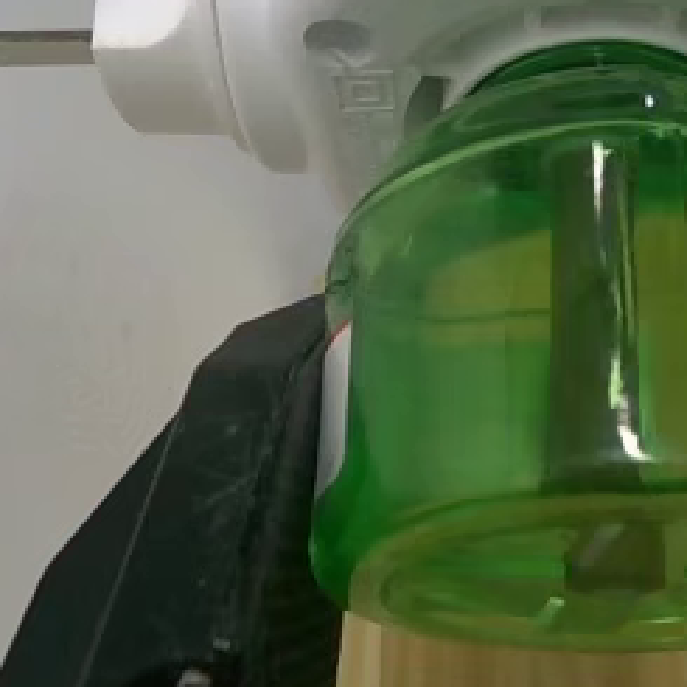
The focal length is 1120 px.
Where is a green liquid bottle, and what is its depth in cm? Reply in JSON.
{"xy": [626, 424], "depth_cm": 6.3}
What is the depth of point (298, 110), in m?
0.093
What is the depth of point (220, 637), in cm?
5.8
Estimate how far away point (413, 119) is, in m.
0.092
